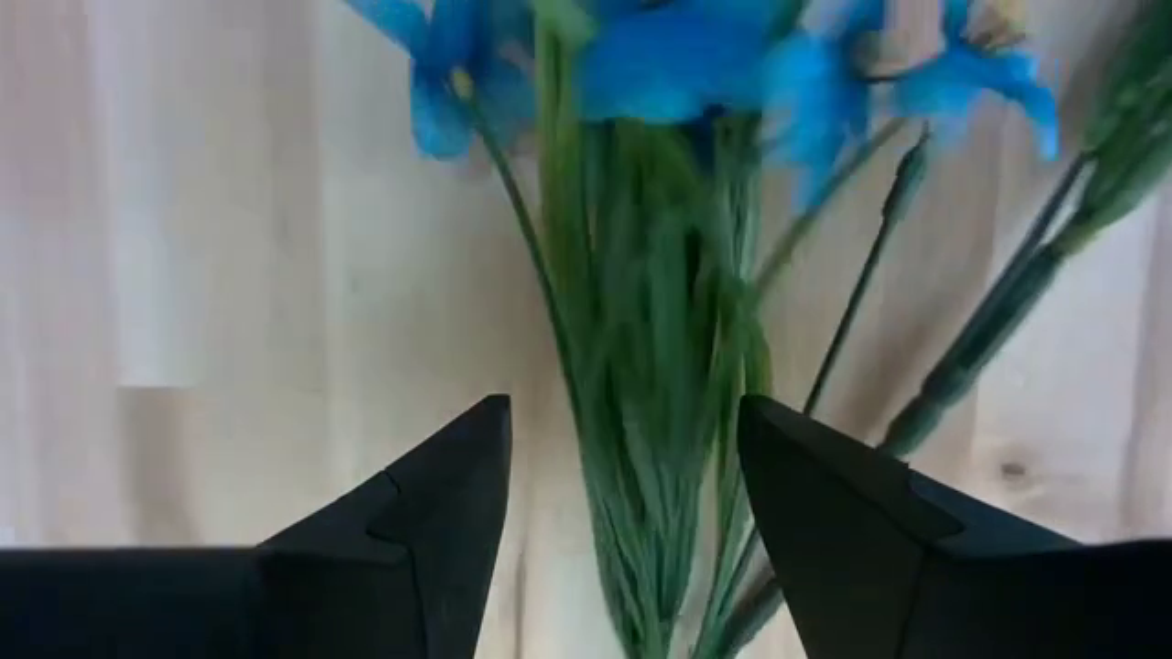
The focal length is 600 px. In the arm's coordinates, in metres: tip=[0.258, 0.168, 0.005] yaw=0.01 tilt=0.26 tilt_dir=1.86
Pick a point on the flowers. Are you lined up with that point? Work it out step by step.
Flowers: pixel (641, 367)
Where the gripper would land: (639, 422)
Offset right in the image ~ 0.000 m
Offset up in the image ~ 0.010 m
Image right, in the arm's axes = (cos(yaw), sin(yaw)) = (cos(0.01), sin(0.01)) = (1.000, 0.010)
Image up, in the arm's axes = (-sin(yaw), cos(yaw)) = (-0.010, 1.000)
Move = offset right * image right + offset up * image up = 0.000 * (1.000, 0.010) + 0.010 * (-0.010, 1.000) = (0.000, 0.010) m
Target = tip + move = (0.258, 0.168) + (0.000, 0.010) = (0.258, 0.178) m
Length of the move = sqrt(0.000**2 + 0.010**2) = 0.010 m
Lined up (within 0.02 m)? 0.010 < 0.02, so yes
